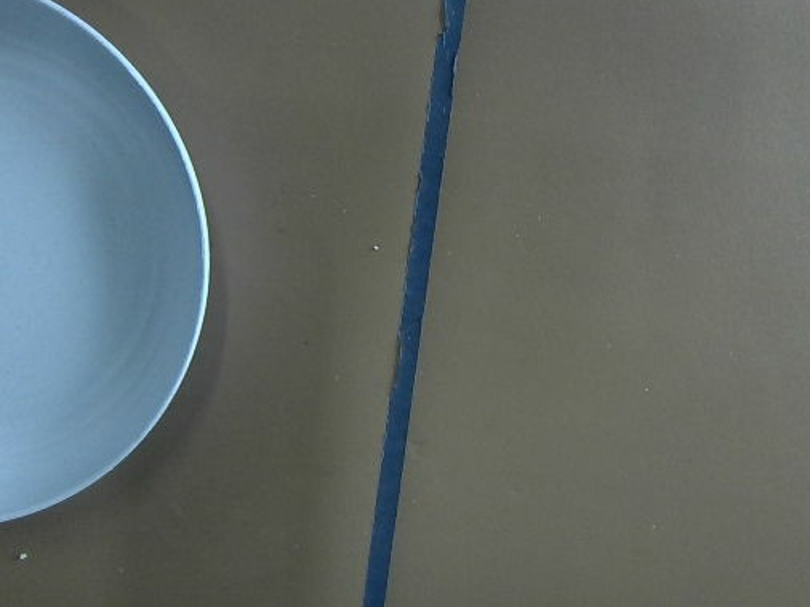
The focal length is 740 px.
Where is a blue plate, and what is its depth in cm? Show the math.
Position in the image: (60, 252)
Opposite edges: (86, 24), (86, 487)
Span in the image = 487 - 24 = 463 px
Real span: about 18.9 cm
Depth = focal length * real span / span in the image = 740 * 18.9 / 463 = 30.2 cm
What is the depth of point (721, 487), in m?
0.341
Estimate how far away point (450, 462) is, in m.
0.337
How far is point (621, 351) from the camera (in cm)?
33.4
